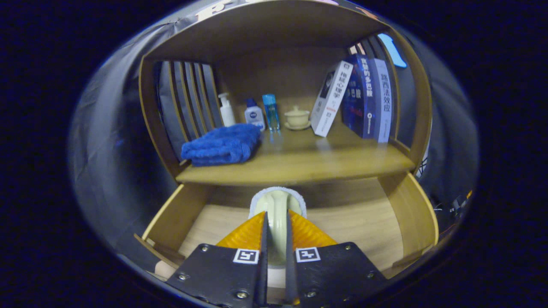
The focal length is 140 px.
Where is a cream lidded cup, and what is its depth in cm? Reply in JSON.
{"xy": [297, 117], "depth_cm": 39.6}
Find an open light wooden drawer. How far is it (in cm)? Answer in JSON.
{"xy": [381, 231], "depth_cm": 19.3}
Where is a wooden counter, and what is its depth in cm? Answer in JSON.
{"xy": [299, 165], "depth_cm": 25.7}
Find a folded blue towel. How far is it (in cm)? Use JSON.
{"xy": [222, 145], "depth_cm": 27.8}
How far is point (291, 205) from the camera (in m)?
0.156
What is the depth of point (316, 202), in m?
0.317
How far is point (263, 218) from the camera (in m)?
0.125
